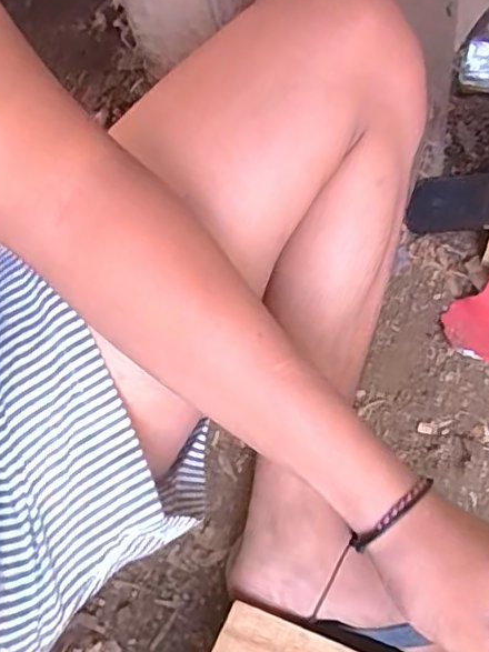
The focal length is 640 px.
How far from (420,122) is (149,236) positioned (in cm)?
20.3

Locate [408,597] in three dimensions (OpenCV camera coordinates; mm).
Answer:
(78, 126, 297)

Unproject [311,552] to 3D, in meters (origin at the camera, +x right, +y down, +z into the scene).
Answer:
(0.050, 0.162, 0.463)

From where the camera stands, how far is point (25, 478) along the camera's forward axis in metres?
0.352

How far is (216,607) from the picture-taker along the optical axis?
0.558m

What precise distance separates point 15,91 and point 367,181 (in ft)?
0.706

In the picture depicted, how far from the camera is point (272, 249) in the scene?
0.395m

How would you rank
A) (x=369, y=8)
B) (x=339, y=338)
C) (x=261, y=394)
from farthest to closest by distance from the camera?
(x=339, y=338)
(x=369, y=8)
(x=261, y=394)

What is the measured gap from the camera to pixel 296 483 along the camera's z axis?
18.04 inches

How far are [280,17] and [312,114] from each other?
63 mm

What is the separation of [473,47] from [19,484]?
783 millimetres

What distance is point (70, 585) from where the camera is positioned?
0.361 meters

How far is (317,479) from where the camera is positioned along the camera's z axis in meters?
0.310

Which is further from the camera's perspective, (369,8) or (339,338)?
(339,338)

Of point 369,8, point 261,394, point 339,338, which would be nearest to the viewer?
point 261,394

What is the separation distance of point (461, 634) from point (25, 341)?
0.860 feet

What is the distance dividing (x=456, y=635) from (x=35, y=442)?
230 mm

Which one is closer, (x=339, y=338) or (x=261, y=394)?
(x=261, y=394)

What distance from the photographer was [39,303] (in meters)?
0.364

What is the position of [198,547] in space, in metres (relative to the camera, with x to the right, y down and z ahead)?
(-0.037, 0.193, 0.578)

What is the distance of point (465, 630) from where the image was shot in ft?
0.929

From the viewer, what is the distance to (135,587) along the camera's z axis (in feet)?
1.812
